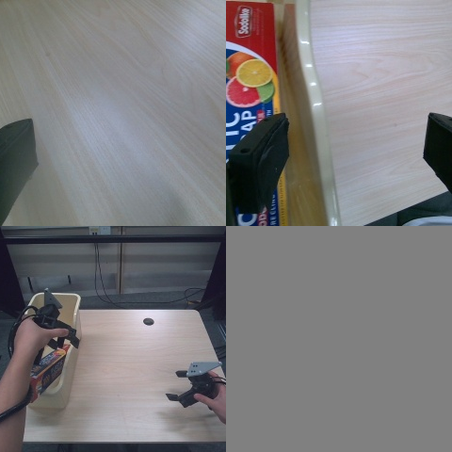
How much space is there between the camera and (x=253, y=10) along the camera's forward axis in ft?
0.664

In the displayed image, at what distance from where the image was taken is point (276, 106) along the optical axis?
0.518 ft

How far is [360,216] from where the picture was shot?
0.331 m

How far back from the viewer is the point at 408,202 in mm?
359

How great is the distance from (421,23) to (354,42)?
128 mm

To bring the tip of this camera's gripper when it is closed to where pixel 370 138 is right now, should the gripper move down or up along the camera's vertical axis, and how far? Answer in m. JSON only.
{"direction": "down", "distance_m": 0.034}

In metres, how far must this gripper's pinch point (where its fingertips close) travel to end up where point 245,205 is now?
0.064

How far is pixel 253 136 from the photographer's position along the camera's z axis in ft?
0.252

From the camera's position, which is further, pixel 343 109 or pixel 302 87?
pixel 343 109

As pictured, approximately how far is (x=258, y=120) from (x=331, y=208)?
0.083 meters

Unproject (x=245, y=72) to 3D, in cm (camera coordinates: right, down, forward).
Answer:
(-7.7, -3.4, 16.7)

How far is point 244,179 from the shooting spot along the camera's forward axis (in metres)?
0.067

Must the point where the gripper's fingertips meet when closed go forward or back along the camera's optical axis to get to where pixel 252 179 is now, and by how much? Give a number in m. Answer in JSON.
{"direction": "back", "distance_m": 0.046}

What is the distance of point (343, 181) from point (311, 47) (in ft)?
0.748

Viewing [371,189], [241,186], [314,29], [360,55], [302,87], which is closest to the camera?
[241,186]

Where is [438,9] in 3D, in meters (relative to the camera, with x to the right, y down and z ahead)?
(0.171, -0.178, 0.352)

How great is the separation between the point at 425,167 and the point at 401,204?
0.078 m

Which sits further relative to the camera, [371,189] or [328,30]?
[371,189]

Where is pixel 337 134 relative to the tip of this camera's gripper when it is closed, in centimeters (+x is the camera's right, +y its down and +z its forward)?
(-1.0, 2.6, 19.6)

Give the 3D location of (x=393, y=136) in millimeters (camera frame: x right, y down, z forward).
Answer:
(91, 38, 341)

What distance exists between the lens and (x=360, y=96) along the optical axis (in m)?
0.317

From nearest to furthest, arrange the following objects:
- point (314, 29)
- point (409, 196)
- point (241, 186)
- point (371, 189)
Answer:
point (241, 186) → point (314, 29) → point (371, 189) → point (409, 196)

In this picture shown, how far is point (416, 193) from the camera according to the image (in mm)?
364

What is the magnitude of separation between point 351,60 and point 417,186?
0.816ft

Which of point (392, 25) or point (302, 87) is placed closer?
point (302, 87)

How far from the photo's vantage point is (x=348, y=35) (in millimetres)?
304

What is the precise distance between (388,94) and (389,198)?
0.175 m
